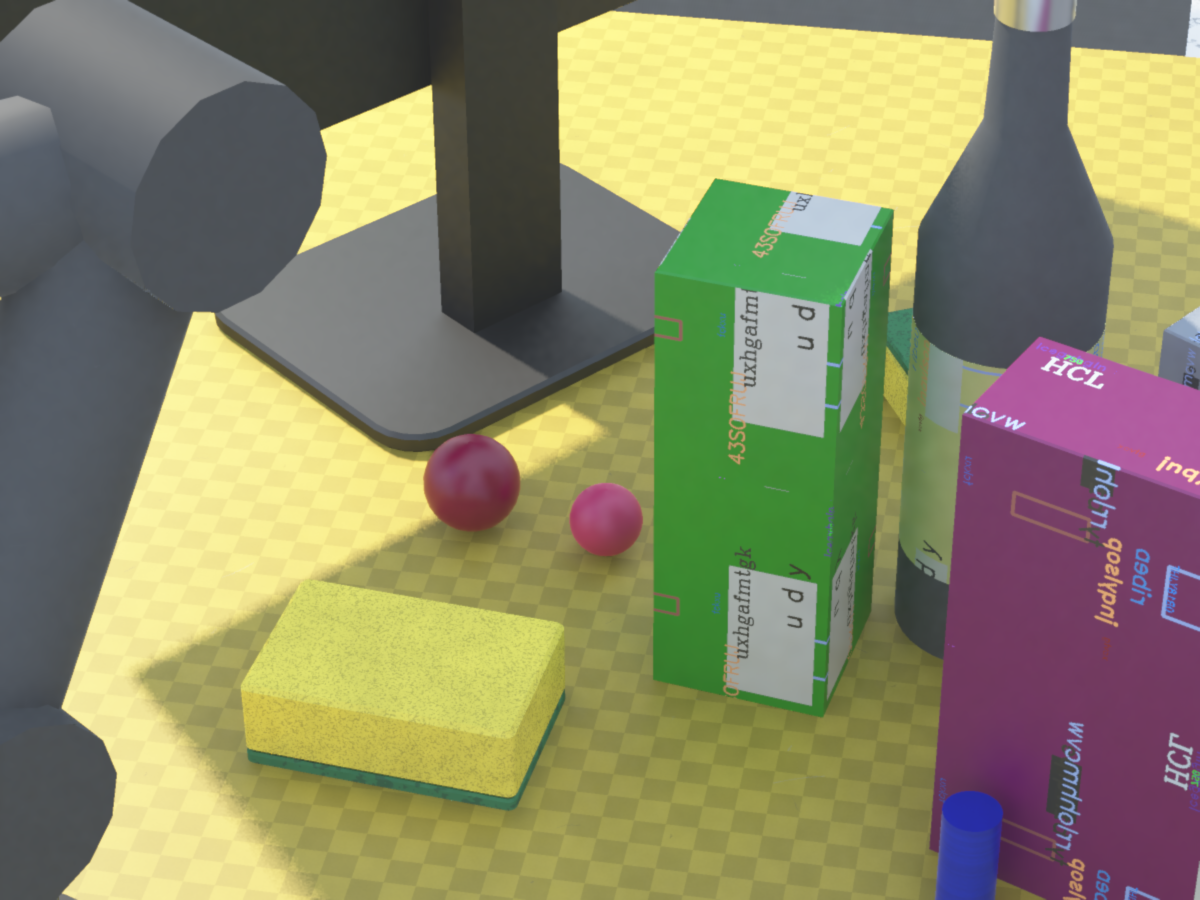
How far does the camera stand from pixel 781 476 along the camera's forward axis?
1.181 meters

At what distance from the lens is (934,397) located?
47.53 inches

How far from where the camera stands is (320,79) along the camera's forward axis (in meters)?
1.356

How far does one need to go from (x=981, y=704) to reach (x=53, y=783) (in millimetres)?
343

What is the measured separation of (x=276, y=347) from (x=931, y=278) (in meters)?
0.389

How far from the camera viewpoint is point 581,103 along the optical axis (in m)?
1.659

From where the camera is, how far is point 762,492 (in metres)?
1.189

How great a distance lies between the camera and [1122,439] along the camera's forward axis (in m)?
1.047

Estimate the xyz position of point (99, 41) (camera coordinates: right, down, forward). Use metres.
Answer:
(-0.155, -0.127, 0.950)

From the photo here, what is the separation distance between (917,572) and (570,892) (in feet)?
0.686

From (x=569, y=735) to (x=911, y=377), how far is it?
0.654 ft

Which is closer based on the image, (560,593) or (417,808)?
(417,808)

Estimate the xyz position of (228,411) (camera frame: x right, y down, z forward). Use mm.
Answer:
(-173, -18, 1424)

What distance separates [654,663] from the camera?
1.258m

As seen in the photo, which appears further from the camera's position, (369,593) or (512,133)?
(512,133)

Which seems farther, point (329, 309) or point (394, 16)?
point (329, 309)

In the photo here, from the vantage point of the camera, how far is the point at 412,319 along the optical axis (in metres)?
1.469

